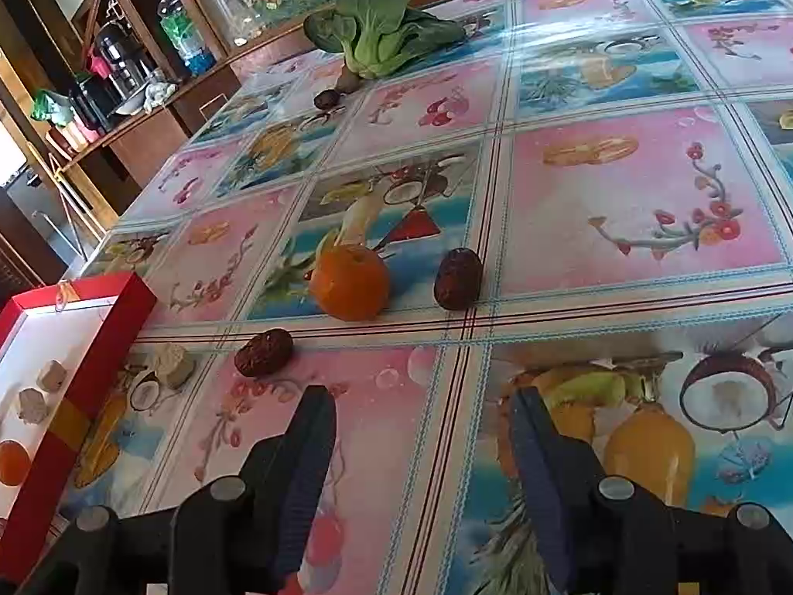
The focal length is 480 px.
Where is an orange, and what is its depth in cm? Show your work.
Position in the image: (351, 282)
Endpoints: (309, 282), (390, 282)
Size in the image = 390 − 309 = 81 px
Physical size ≈ 3.7 cm
Distance = focal length × physical size ÷ size in the image = 480 × 3.7 ÷ 81 = 21.9 cm
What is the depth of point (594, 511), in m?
0.070
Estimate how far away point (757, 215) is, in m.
0.170
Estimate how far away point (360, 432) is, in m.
0.176
